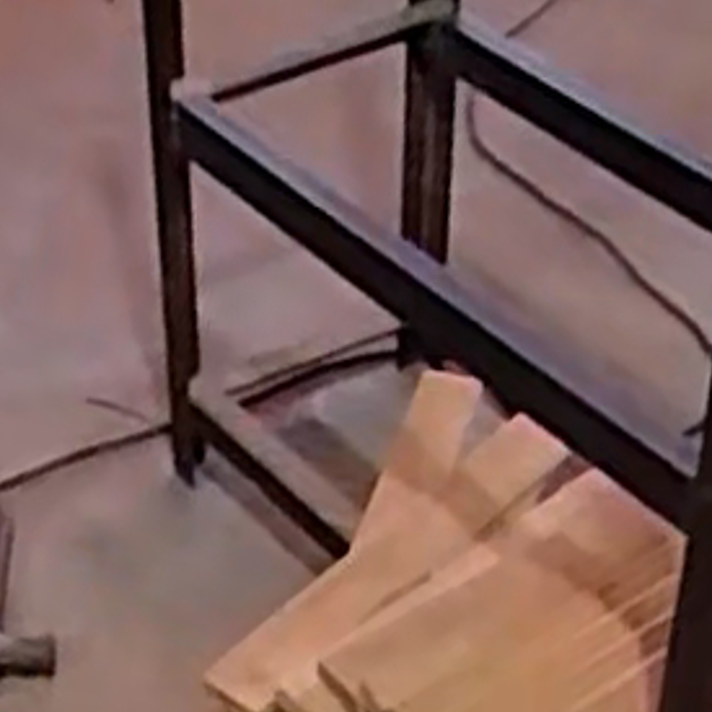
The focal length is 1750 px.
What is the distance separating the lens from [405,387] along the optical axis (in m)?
1.885

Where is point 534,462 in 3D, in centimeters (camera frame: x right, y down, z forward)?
(16.7, 9.9, 162.6)

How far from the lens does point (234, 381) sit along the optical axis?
173.2cm

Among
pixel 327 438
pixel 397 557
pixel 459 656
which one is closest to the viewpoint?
pixel 459 656

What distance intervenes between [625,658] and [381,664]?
19.4 centimetres

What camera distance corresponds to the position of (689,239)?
2.113m

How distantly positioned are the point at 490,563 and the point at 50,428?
0.616 m

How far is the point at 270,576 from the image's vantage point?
1815mm

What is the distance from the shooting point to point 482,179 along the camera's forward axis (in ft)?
7.483

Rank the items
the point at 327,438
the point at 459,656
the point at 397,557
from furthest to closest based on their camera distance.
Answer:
the point at 327,438 > the point at 397,557 > the point at 459,656

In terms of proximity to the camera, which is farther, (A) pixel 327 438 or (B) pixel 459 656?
(A) pixel 327 438

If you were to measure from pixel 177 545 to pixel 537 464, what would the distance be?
1.384 ft

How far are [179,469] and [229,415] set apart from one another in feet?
0.380

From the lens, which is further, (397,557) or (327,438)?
(327,438)

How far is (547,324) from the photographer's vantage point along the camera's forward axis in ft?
7.656

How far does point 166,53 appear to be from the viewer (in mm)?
1514

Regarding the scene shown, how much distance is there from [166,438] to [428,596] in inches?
18.39

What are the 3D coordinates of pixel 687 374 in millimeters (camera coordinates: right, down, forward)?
(424, 23, 2215)

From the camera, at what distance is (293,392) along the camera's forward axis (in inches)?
75.15

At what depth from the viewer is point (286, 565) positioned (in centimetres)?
181.4

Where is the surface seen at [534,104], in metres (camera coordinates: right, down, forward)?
(0.169, -0.237, 1.654)

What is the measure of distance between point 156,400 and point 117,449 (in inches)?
3.39

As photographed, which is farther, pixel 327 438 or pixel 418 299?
pixel 327 438
